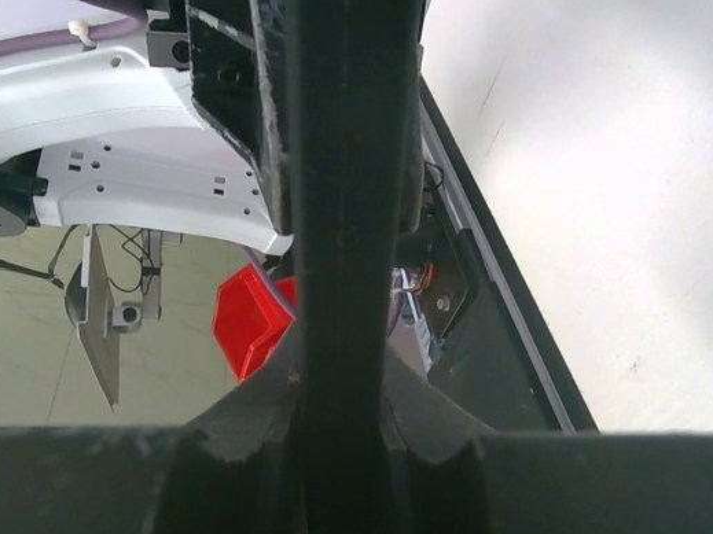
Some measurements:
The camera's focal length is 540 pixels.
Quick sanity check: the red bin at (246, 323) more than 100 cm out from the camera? No
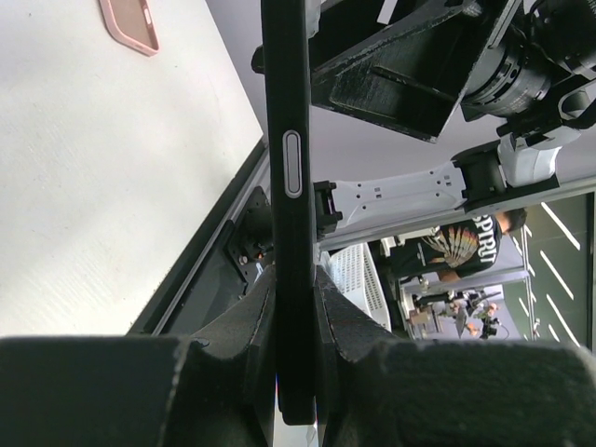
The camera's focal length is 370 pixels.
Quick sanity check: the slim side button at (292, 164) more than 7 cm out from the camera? Yes
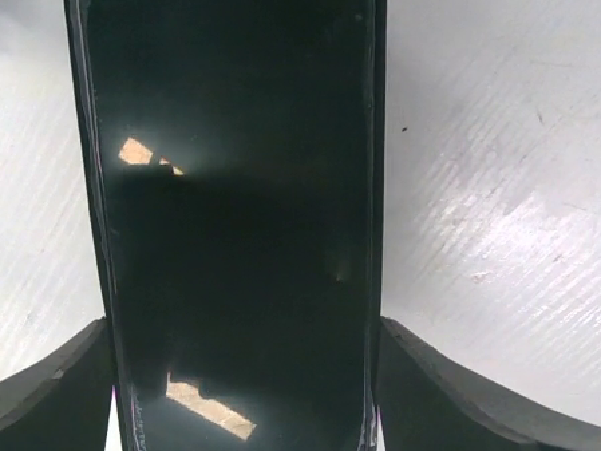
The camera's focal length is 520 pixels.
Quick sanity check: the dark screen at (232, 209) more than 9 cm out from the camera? Yes
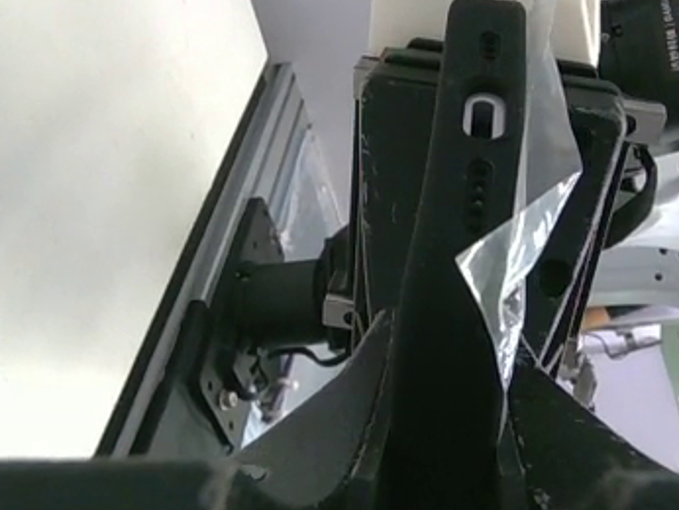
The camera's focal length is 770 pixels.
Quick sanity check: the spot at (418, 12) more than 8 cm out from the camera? Yes
